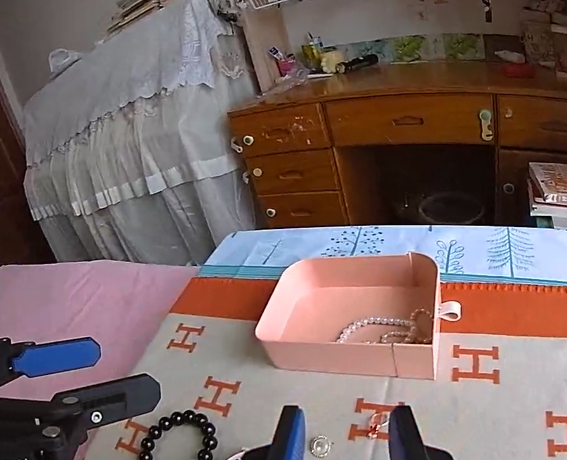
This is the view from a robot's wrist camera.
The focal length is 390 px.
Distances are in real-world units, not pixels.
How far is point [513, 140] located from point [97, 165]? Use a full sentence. The actual distance between point [513, 140] and point [97, 165] is close to 157.0 centimeters.
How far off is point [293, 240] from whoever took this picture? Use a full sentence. Seen from the camera, point [293, 240] lies at a depth of 59.3 centimeters.
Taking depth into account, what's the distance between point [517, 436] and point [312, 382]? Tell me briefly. Straight-line distance, point [517, 436] to point [312, 382]: 20.1 centimeters.
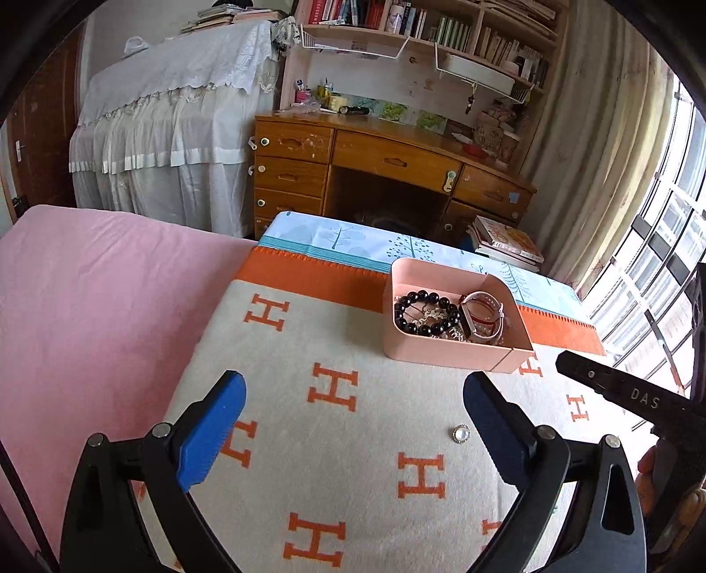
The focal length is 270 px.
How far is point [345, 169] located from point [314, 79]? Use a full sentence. The actual distance between point [345, 169] and point [314, 79] is close to 61.5 centimeters.
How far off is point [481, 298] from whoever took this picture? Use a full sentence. Seen from the camera, point [481, 298] lies at a depth of 33.5 centimeters.
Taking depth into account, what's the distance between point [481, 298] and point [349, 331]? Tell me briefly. Straight-line distance, point [481, 298] to point [349, 331]: 18.3 centimeters.
